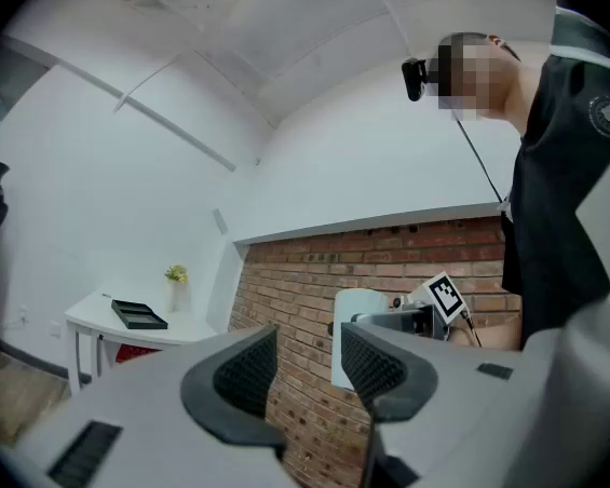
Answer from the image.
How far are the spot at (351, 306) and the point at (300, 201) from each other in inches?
30.0
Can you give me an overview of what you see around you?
I see a room with white upper walls and a red-brown section lower down, and a small white table on the left holding a dark tray and a vase of yellow flowers. A person in dark clothing stands on the right beside another gripper-like device with a black-and-white square marker, near a pale cylindrical object. My own gripper's jaws are in the foreground.
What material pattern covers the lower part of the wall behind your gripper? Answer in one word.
Brick
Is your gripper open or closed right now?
It is open.
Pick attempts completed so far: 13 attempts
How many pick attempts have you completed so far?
13 attempts
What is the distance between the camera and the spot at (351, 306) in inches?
7.6
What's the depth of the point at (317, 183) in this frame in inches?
33.3
